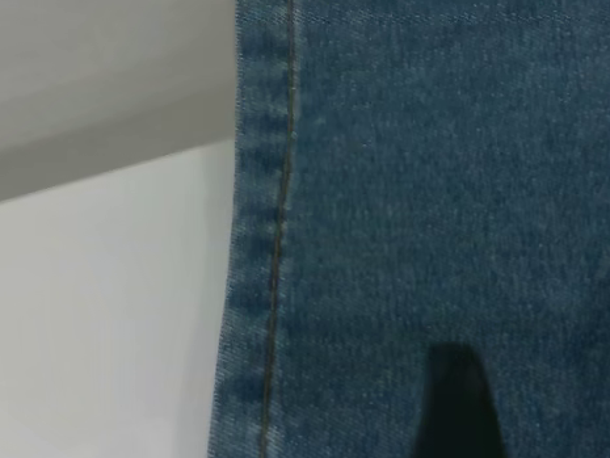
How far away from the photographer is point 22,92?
0.29m

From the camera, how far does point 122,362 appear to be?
253 millimetres

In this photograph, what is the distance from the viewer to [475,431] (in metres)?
0.10

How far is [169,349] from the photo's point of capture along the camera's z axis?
25.3 centimetres

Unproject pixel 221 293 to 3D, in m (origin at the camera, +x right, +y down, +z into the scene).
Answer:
(-0.027, 0.020, 0.256)

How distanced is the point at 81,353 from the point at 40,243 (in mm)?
40

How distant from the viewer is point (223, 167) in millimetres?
269

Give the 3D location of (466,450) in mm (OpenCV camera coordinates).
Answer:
(19, 26, 94)

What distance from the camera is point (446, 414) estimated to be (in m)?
0.10

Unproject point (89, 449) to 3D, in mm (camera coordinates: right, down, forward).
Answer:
(-65, 67, 248)

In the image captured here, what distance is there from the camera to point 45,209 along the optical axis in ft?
0.89

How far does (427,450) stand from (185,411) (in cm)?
16.1

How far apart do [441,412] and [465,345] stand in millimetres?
110

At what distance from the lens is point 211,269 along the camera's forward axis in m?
0.26

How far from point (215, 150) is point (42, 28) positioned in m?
0.08

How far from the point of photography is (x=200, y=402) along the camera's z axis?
0.25 metres
